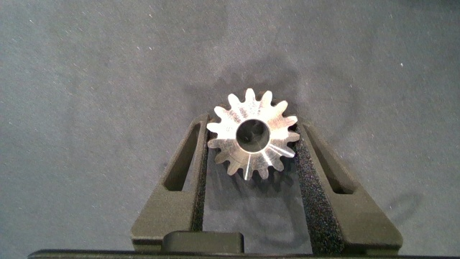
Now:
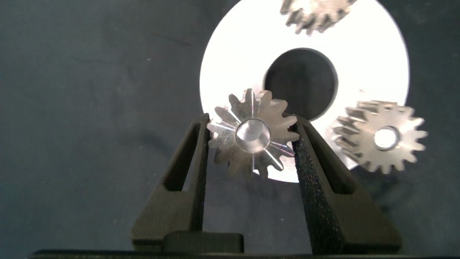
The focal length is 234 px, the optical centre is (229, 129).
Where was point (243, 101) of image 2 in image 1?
moved
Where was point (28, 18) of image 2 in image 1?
out of view
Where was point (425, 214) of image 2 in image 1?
out of view
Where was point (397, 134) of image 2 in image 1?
out of view
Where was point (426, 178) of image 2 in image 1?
out of view
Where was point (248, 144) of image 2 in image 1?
moved
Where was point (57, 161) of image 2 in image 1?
out of view
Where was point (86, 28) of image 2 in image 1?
out of view
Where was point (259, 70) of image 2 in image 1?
out of view
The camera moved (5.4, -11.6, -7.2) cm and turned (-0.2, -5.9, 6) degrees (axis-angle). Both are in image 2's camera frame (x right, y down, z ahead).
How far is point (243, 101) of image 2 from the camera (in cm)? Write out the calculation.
Match in image 1: it moved, so can't triangulate
Depth: about 10.6 cm
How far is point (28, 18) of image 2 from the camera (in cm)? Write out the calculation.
Match in image 1: out of view, so can't triangulate
Depth: about 18.2 cm
